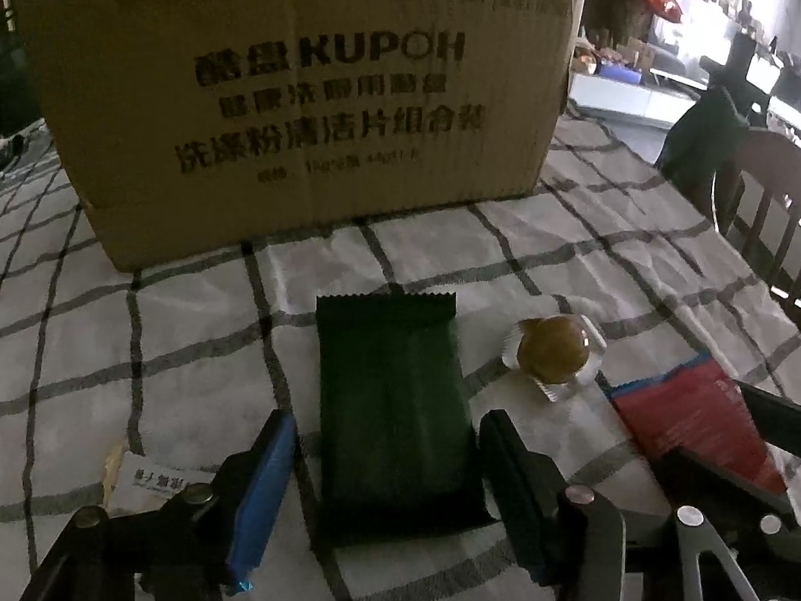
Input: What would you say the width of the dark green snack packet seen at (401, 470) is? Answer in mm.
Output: Something like 45mm.
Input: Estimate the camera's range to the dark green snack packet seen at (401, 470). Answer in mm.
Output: It's 108mm away.
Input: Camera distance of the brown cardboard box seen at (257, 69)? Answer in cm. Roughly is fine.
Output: It's roughly 12cm from the lens.
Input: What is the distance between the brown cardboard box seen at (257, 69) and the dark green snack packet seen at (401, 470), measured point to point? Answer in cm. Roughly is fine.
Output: It comes to 14cm.
